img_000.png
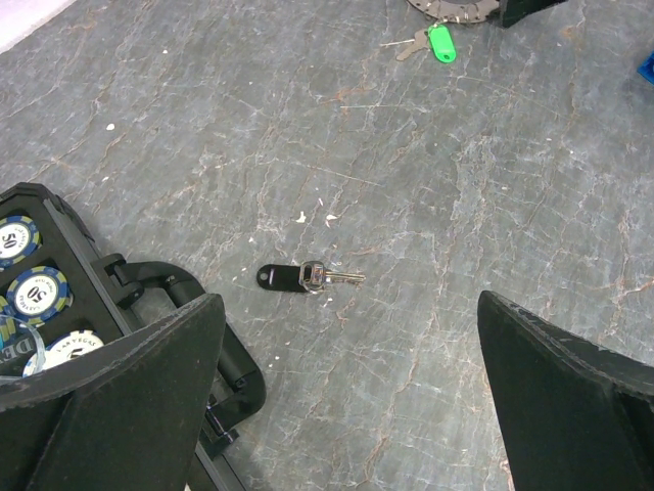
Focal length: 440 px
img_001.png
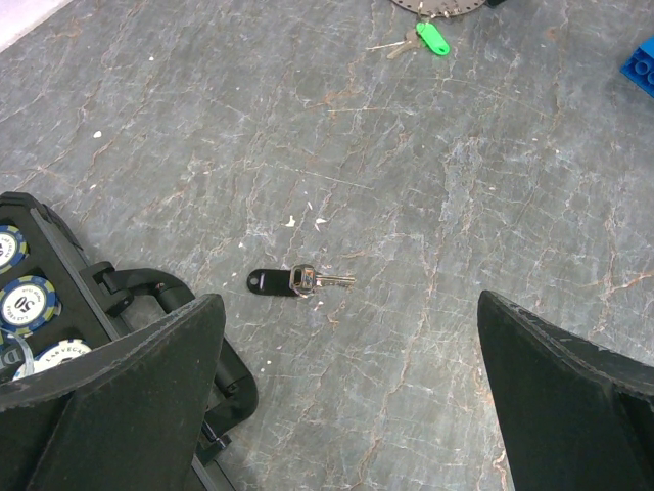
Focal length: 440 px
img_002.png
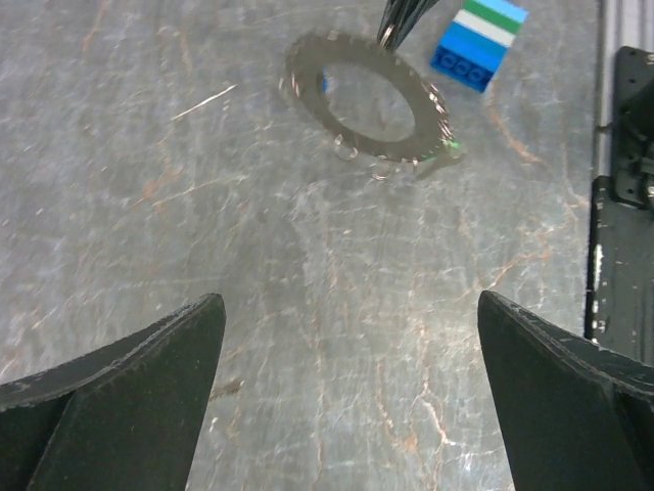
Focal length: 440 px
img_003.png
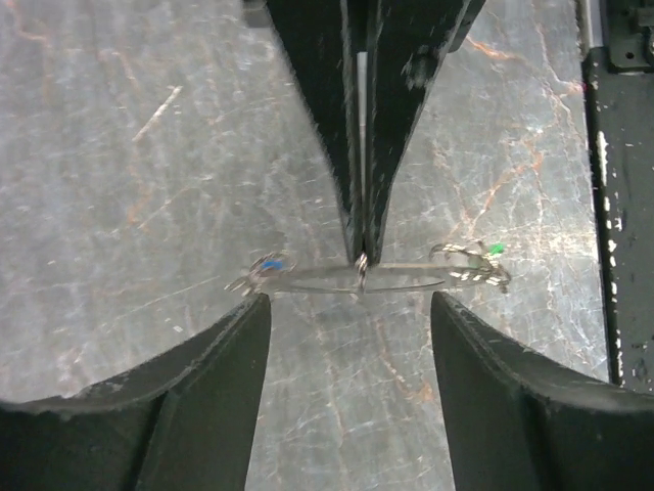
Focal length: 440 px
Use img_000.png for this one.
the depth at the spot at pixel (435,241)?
Roughly 371 mm.
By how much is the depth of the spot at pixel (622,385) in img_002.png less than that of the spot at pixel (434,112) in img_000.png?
349 mm.
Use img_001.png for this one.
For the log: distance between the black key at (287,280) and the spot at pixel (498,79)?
Roughly 296 mm.
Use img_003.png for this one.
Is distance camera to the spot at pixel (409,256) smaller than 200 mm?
No.
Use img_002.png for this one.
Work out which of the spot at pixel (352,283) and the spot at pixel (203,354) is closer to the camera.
The spot at pixel (203,354).
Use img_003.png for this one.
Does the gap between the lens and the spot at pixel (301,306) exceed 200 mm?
Yes.
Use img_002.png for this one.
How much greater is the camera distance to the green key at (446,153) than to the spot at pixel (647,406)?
Roughly 366 mm.
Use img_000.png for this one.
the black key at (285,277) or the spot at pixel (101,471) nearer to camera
The spot at pixel (101,471).
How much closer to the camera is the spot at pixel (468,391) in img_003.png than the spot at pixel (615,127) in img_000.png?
312 mm.
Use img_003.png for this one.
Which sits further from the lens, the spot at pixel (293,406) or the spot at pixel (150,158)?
The spot at pixel (150,158).
